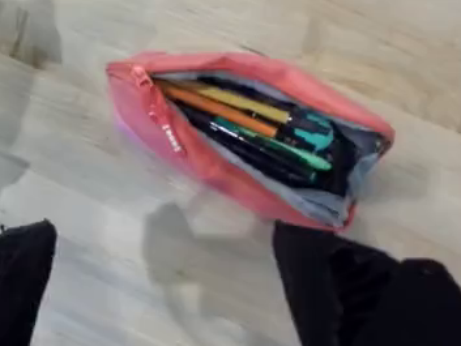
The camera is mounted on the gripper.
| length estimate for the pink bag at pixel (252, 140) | 208 millimetres |
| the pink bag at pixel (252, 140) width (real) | 103 millimetres |
